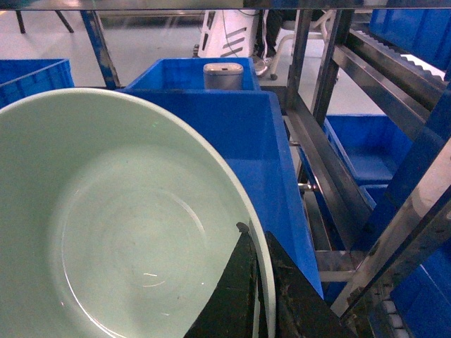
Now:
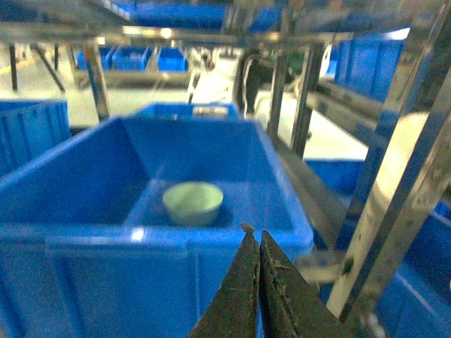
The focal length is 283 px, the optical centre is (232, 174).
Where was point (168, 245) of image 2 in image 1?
hidden
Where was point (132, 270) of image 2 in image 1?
hidden
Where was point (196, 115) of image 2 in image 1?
[207, 76]
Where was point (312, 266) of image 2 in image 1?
[325, 267]
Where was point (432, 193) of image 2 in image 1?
out of view
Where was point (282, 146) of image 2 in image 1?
[303, 107]
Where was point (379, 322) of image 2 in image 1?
[392, 297]
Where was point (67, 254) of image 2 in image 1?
hidden
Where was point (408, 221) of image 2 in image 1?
[439, 225]
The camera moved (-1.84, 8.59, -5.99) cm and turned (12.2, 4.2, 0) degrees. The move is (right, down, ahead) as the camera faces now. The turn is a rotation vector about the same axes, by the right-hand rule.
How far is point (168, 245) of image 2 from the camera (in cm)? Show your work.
Match in image 1: hidden, so can't triangulate
Estimated depth ≈ 24.0 cm
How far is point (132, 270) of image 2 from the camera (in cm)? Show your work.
Match in image 1: hidden, so can't triangulate
Estimated depth ≈ 26.2 cm
